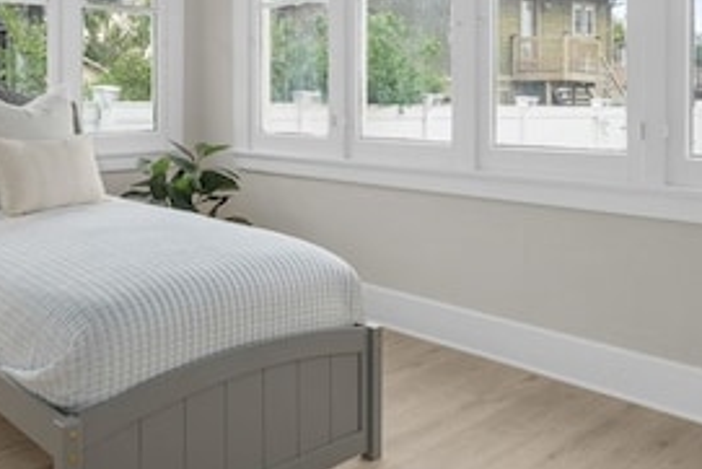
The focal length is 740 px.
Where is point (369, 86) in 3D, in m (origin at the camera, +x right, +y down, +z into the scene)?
(0.08, -0.77, 3.85)

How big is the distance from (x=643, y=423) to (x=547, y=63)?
4.50 ft

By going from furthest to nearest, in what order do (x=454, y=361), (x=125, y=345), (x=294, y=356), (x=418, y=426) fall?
1. (x=454, y=361)
2. (x=418, y=426)
3. (x=294, y=356)
4. (x=125, y=345)

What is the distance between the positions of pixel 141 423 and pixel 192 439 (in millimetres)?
178

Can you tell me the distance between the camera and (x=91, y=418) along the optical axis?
170 cm

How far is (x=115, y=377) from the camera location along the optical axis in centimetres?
177

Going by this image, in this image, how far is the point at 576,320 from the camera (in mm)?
3284

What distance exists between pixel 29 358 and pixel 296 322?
76cm

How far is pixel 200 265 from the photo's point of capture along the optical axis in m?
2.05

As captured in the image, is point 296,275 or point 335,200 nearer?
point 296,275

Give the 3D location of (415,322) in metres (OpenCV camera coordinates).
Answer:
(0.27, 0.39, 3.75)

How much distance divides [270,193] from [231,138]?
45 centimetres

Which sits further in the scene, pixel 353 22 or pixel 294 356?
pixel 353 22

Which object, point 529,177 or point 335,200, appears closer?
point 529,177

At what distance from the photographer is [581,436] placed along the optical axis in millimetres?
2855

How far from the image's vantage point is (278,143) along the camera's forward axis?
427 centimetres

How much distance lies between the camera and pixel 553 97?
3232mm

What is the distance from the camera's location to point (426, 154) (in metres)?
3.64

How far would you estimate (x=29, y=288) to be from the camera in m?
1.89

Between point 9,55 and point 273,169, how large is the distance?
1598 mm

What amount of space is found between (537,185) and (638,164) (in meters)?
0.39

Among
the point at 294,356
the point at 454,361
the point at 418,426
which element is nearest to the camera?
the point at 294,356

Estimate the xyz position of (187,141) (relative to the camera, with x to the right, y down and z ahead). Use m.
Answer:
(-1.03, -0.59, 4.57)
